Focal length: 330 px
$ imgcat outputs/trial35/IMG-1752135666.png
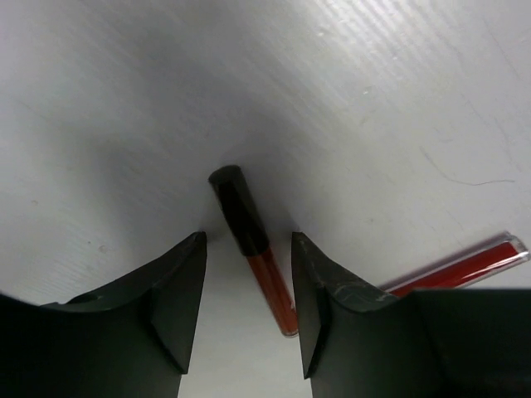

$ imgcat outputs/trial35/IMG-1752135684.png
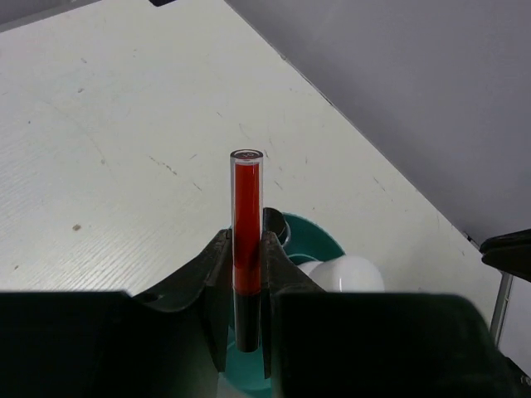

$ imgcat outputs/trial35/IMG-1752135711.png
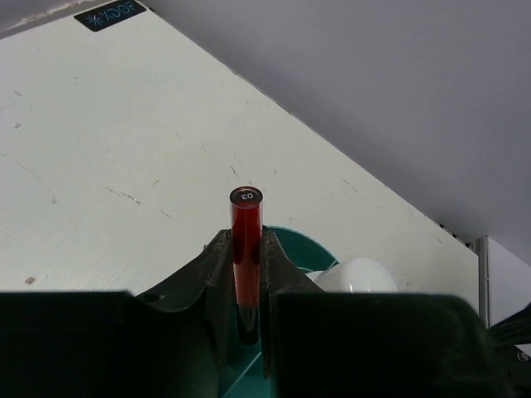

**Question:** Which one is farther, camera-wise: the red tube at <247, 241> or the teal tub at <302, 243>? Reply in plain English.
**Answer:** The teal tub is further away.

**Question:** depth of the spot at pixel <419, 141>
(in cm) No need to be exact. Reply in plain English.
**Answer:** It's roughly 51 cm from the lens.

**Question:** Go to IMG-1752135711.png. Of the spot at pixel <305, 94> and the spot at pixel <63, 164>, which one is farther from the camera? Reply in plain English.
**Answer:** The more distant is the spot at pixel <305, 94>.

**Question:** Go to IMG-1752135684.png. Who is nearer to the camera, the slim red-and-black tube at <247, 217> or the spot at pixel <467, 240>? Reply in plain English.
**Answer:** The slim red-and-black tube at <247, 217>.

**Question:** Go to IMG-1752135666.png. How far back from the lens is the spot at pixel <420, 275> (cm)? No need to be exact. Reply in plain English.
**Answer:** I'd say 17 cm.

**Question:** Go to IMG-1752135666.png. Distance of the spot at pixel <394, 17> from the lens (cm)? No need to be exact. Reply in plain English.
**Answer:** It's about 10 cm away.

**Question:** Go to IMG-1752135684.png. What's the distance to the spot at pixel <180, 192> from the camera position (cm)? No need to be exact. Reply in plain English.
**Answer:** Depth: 36 cm.

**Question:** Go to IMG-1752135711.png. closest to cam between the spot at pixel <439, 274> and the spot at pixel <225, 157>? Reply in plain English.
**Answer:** the spot at pixel <225, 157>

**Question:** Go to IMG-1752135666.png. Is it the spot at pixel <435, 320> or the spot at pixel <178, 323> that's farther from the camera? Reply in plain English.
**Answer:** The spot at pixel <178, 323>, I'd say.

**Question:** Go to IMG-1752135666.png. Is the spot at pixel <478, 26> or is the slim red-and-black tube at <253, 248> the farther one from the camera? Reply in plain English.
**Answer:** My answer is the slim red-and-black tube at <253, 248>.

